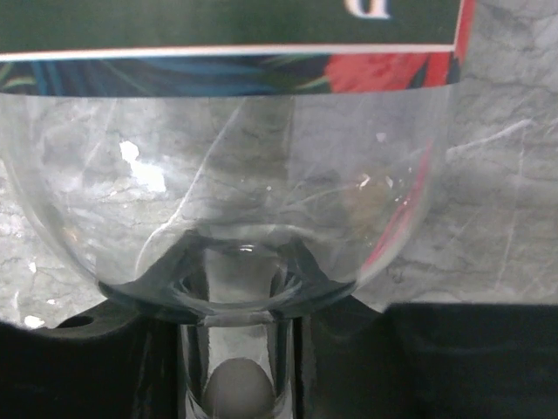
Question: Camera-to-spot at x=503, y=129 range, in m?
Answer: 0.136 m

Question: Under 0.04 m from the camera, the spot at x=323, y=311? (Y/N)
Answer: N

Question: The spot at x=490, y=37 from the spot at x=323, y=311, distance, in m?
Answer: 0.106 m

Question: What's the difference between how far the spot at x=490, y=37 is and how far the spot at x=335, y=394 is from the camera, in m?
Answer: 0.065 m

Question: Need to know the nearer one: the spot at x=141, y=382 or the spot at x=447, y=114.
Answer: the spot at x=141, y=382

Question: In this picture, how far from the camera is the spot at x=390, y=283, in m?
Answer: 0.158 m

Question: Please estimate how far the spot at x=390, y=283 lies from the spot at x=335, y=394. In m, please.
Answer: 0.105 m

